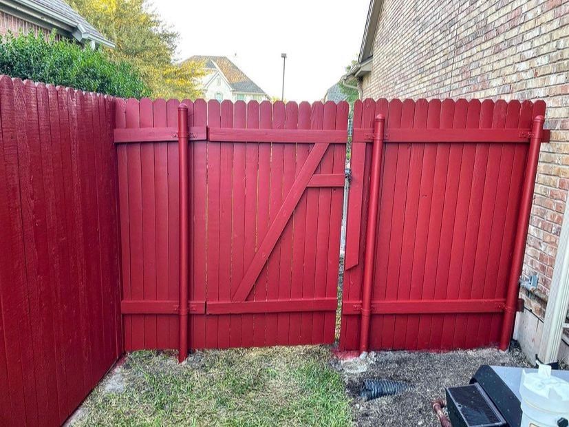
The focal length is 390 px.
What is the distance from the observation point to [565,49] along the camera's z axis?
2.72 metres

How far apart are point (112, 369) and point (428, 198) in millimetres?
2784

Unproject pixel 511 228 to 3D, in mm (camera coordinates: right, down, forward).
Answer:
(1852, 121, 3143)

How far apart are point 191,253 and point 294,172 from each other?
103cm

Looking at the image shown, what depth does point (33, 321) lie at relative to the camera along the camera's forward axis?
196 centimetres

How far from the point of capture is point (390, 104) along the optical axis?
2.88 m

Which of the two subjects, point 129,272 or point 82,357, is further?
point 129,272

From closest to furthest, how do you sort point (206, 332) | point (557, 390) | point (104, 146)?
point (557, 390) < point (104, 146) < point (206, 332)

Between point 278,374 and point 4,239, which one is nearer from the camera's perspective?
point 4,239

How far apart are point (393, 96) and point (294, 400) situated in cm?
686

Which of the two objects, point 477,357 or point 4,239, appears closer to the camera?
point 4,239

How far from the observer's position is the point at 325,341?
11.0 feet

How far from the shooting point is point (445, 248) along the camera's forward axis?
124 inches

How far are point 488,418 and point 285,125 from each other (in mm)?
2163

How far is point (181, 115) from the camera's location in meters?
2.73

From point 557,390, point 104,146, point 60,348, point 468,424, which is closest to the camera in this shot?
point 557,390

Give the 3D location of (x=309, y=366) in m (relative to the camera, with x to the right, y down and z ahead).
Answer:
(0.20, 1.19, 3.02)

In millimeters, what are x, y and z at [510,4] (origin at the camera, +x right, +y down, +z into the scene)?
(2069, -1915, 3533)

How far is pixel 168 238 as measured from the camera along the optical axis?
302cm

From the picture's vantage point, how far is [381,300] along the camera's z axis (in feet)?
10.5

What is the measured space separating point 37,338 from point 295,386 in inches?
65.9

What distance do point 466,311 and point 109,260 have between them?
288 cm

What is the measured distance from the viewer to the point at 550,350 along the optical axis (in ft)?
9.17
